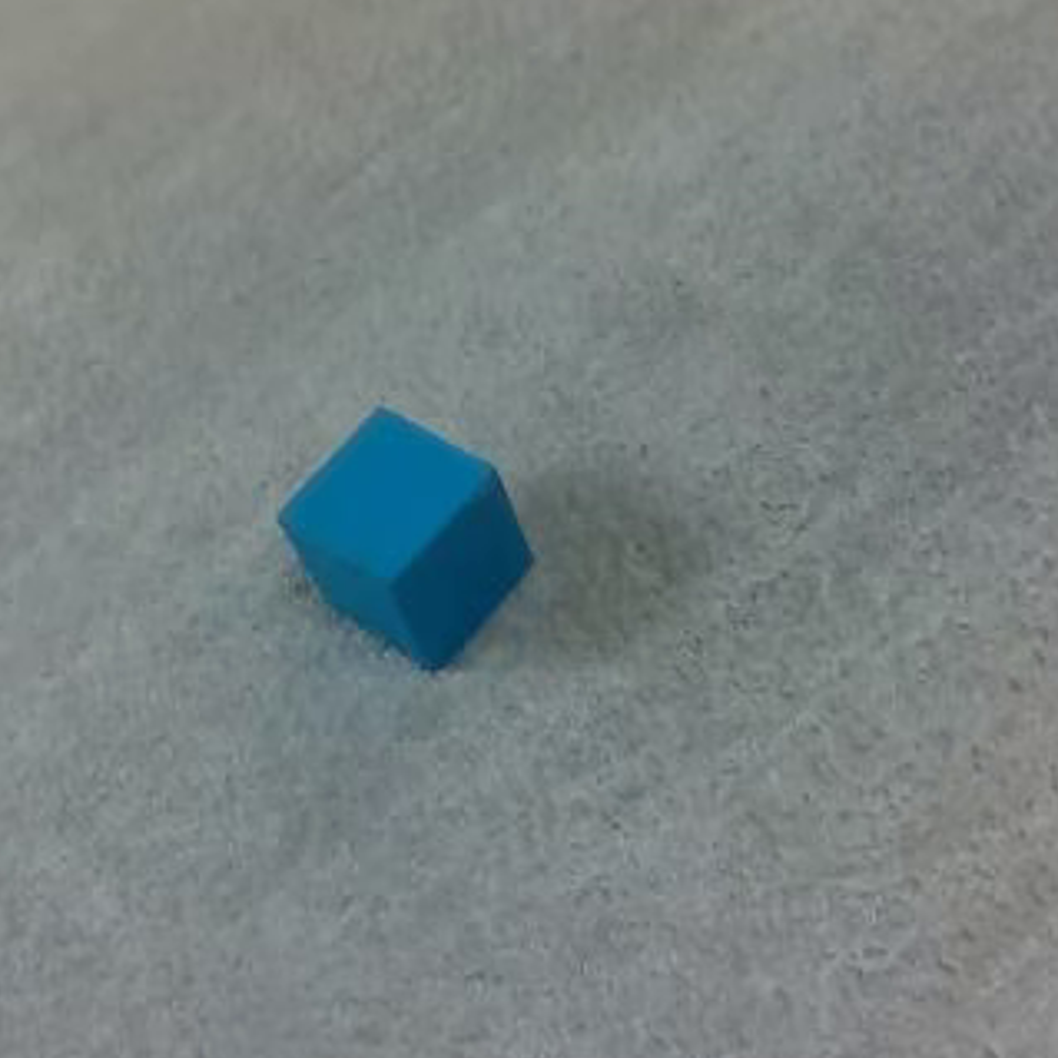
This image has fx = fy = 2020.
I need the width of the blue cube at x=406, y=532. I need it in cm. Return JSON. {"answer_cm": 5.3}
